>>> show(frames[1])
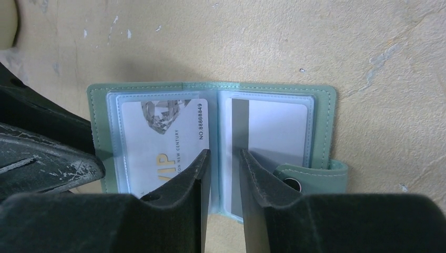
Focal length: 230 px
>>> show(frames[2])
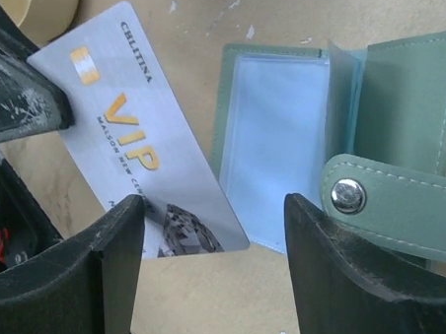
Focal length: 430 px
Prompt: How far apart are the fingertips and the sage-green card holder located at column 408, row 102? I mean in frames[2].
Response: ~7cm

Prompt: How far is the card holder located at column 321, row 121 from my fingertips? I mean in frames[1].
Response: ~6cm

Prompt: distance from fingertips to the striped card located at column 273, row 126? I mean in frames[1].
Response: ~4cm

